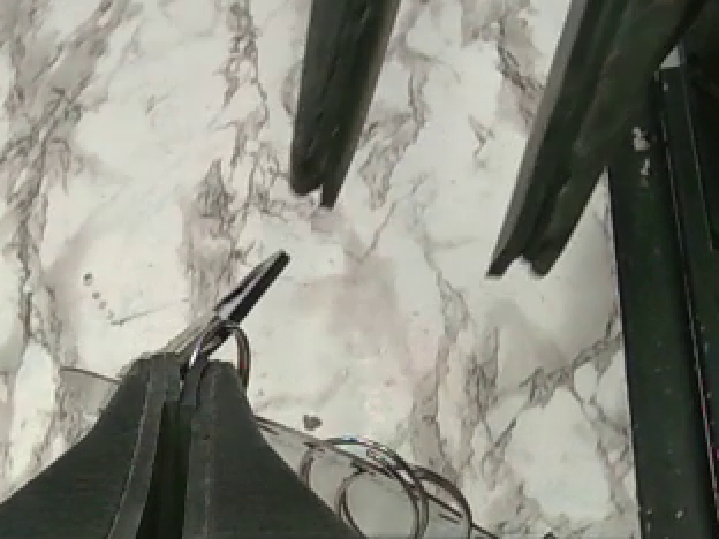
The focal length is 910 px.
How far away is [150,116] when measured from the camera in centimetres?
53.8

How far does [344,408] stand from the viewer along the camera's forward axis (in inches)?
16.83

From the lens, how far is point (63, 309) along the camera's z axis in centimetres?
47.9

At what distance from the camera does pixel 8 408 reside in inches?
17.90

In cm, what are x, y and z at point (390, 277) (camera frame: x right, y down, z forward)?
(1.4, 0.4, 45.8)

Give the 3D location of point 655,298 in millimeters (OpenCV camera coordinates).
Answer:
(135, 13, 439)

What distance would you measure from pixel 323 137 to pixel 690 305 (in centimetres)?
34.2

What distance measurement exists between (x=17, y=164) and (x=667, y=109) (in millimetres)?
370

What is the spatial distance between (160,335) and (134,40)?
21.9 centimetres

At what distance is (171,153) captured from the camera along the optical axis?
0.52m

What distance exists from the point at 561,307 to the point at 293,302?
128 mm

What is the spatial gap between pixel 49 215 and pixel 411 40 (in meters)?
0.23

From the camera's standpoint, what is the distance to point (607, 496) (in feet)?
1.28

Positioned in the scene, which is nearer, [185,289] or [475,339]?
[475,339]

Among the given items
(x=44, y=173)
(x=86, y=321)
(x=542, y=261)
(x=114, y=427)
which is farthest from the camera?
(x=44, y=173)

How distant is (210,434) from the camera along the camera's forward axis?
0.346ft

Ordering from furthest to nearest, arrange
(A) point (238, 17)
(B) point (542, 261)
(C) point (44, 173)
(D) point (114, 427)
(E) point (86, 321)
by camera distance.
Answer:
(A) point (238, 17), (C) point (44, 173), (E) point (86, 321), (B) point (542, 261), (D) point (114, 427)

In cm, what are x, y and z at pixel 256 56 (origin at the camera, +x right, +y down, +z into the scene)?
(-6.3, -13.0, 54.8)

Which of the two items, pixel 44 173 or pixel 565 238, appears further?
pixel 44 173

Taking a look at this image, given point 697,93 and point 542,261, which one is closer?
point 542,261

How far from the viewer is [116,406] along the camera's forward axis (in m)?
0.12

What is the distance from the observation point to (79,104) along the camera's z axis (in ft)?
1.82

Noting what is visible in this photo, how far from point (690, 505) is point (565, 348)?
82mm
